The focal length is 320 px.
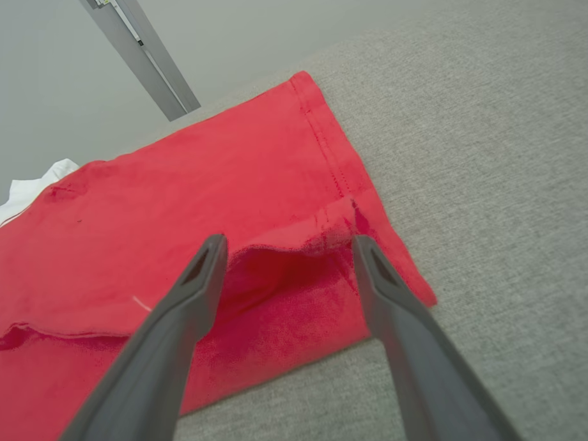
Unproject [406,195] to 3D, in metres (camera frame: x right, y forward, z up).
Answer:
(0.057, 0.164, 0.012)

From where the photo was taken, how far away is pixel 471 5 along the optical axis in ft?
0.928

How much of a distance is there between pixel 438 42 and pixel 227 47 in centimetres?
42.6

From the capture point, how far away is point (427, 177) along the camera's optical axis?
16.8 centimetres

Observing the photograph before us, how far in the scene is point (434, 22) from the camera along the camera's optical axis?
0.282m

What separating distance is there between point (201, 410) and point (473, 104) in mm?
218

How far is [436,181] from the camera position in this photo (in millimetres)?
164

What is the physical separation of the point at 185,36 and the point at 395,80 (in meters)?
0.458

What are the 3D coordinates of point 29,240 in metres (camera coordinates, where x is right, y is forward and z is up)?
(-0.224, 0.252, -0.017)

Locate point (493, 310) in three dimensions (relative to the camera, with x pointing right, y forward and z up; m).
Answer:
(0.075, 0.122, -0.034)

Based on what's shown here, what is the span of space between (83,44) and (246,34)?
282 millimetres

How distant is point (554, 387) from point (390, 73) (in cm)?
21.7

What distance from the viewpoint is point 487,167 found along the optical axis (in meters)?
0.161

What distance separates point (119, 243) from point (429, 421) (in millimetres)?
211

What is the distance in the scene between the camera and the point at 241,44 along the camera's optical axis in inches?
22.26

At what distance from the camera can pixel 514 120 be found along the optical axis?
17.5 centimetres

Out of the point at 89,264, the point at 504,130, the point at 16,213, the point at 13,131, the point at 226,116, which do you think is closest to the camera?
the point at 504,130

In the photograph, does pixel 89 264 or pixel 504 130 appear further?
pixel 89 264

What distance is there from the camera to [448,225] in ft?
0.484

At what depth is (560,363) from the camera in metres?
0.107

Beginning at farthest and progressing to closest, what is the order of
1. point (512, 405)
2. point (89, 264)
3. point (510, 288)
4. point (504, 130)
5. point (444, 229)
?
point (89, 264) → point (504, 130) → point (444, 229) → point (510, 288) → point (512, 405)

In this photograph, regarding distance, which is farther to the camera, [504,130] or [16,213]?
[16,213]

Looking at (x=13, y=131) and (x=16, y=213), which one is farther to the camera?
(x=13, y=131)
